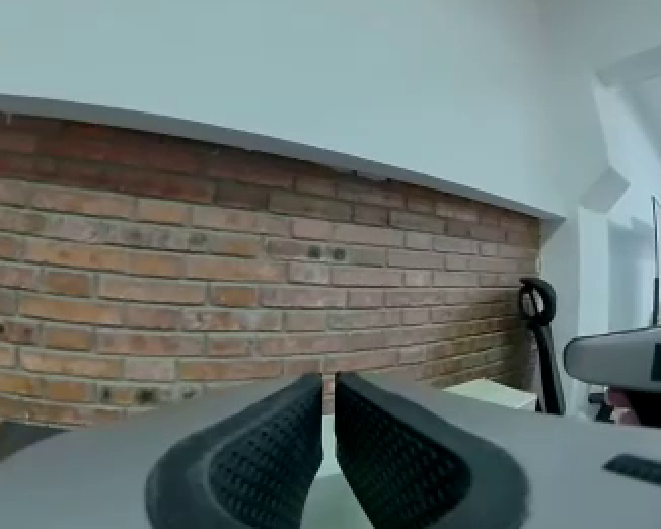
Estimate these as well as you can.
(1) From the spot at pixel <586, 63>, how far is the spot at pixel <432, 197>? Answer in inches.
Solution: ~45.8 inches.
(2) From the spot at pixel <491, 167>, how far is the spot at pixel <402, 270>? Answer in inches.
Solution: ~18.1 inches.
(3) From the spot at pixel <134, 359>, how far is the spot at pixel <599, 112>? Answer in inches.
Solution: ~74.7 inches.
